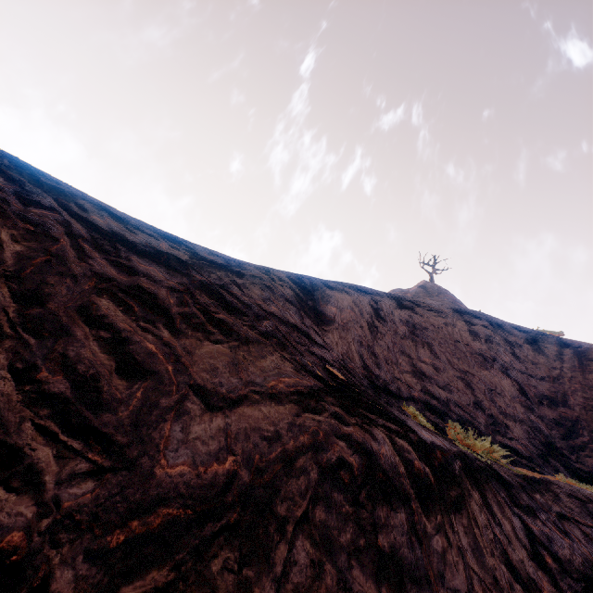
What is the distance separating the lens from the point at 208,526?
1.82 metres

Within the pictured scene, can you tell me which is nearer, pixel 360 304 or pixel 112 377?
pixel 112 377

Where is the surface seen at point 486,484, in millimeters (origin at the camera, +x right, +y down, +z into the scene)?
(2511, 2474, 3910)

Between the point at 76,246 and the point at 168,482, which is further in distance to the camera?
the point at 76,246

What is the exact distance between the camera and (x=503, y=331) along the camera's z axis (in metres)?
12.2

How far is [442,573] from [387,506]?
0.71 m

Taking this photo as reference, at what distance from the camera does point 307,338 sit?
5465 mm

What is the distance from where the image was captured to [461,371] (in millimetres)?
9352

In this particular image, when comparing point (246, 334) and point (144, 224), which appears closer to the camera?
point (246, 334)

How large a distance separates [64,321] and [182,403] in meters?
1.12

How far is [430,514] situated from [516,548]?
4.88ft

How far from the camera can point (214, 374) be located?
9.50ft

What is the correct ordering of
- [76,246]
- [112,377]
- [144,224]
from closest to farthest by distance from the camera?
[112,377] → [76,246] → [144,224]

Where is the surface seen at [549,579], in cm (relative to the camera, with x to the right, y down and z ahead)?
(276, 308, 323)

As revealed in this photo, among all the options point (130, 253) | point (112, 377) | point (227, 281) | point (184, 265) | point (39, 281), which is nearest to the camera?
point (112, 377)

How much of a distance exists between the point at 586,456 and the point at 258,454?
10.9 meters

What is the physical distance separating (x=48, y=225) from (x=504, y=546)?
5.93m

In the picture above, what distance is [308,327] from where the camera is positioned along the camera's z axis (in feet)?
19.7

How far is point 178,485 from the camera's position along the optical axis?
1.91m

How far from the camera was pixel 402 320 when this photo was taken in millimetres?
9961

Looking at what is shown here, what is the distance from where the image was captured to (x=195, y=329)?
11.0ft

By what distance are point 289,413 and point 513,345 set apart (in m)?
12.3

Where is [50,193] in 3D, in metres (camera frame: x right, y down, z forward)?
(-3.11, -1.31, 3.75)
